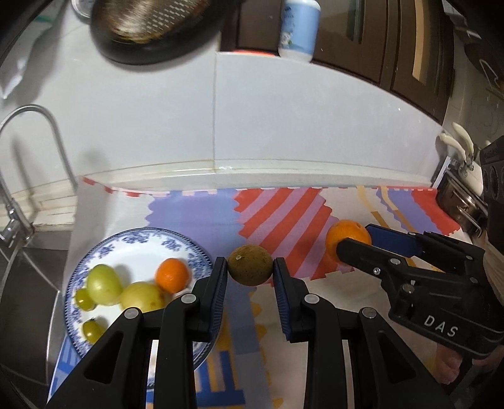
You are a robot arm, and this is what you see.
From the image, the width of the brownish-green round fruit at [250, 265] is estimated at 0.029 metres.
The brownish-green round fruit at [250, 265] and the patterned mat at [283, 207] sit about 0.239 metres from each other.
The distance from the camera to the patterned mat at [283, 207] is 0.342 metres.
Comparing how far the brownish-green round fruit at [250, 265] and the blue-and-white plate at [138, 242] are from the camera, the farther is the blue-and-white plate.
